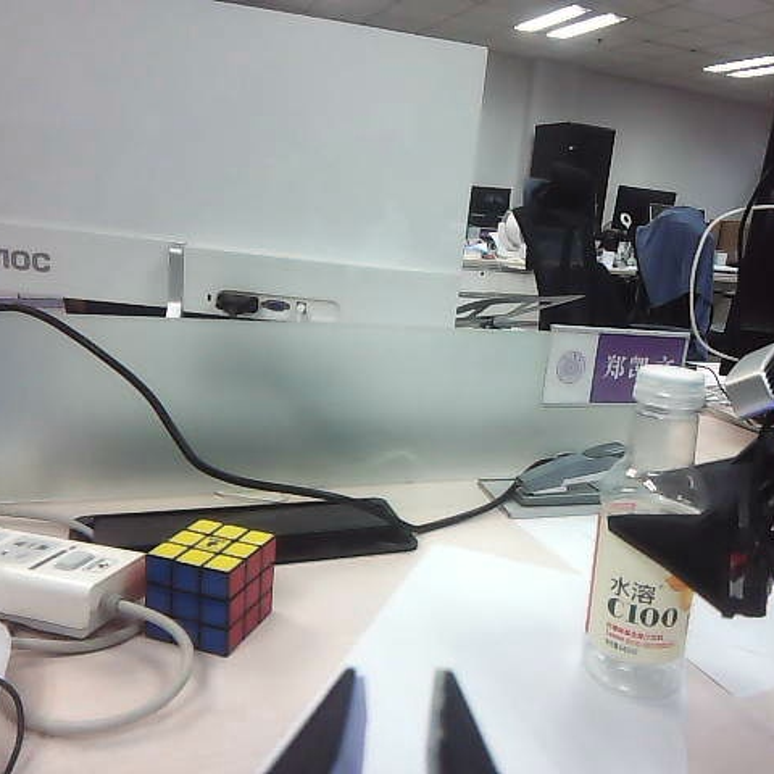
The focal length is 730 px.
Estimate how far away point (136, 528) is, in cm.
59.1
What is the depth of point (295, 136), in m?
0.78
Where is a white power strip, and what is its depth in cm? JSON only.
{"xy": [49, 584], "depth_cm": 43.4}
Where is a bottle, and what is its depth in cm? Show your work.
Pixel: (637, 621)
Edges: (631, 694), (664, 367)
Size in pixels = sqrt((664 - 631)^2 + (694 - 367)^2) = 329 px
Real size: about 20.3 cm
Distance from the camera = focal length * real size / size in pixels = 730 * 20.3 / 329 = 45.0 cm
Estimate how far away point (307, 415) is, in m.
0.70
